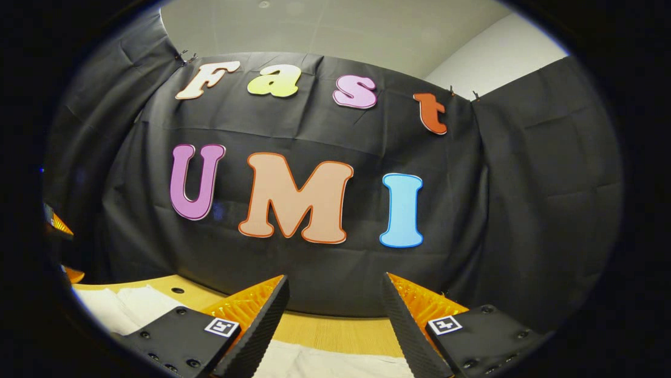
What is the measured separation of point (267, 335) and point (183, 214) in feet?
2.20

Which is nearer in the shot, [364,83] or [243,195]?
[243,195]

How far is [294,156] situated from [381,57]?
215.8 cm

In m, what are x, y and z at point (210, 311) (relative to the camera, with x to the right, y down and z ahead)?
(-0.073, 0.080, 0.074)

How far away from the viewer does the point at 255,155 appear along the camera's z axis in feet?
2.02

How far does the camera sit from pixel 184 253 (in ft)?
1.74

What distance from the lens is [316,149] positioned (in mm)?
651

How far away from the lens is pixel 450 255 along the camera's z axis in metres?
0.66

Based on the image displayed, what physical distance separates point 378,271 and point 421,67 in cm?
258.7

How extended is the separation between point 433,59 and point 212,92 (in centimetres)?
238.8

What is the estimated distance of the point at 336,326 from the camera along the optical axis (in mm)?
516

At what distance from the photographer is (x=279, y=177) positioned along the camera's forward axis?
0.62 metres

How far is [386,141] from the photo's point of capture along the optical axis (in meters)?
0.70

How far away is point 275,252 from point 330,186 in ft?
1.02

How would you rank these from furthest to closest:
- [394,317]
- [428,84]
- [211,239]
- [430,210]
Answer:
[428,84], [430,210], [211,239], [394,317]

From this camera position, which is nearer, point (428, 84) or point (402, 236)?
point (402, 236)

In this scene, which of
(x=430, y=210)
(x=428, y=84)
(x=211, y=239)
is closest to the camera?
(x=211, y=239)

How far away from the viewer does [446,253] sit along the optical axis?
2.144 ft

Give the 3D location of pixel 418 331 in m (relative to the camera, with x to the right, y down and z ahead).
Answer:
(0.041, 0.080, 0.065)

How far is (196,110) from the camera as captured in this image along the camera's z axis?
0.59 m

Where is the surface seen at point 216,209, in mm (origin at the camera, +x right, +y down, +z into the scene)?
(-400, 76, 566)

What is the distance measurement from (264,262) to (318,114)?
0.64 metres
